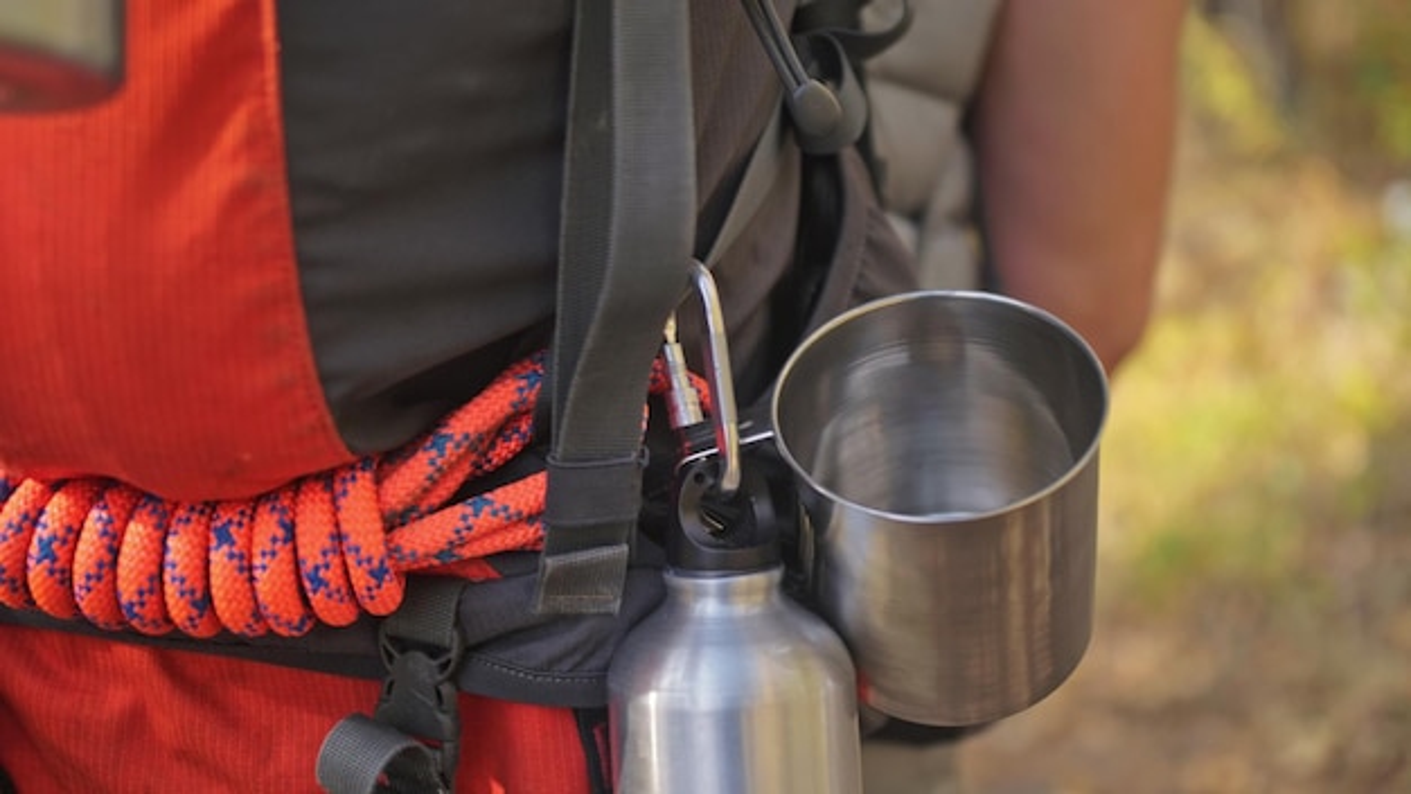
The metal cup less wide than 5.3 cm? no
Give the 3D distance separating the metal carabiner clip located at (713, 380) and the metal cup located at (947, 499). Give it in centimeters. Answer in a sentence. From the metal carabiner clip located at (713, 380) to the metal cup located at (947, 499) it is 10.9 cm.
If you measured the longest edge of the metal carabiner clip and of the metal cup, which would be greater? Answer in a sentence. Setting the metal carabiner clip against the metal cup, the bigger one is the metal cup.
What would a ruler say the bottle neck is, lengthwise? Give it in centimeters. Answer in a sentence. The longest measurement of the bottle neck is around 3.0 cm.
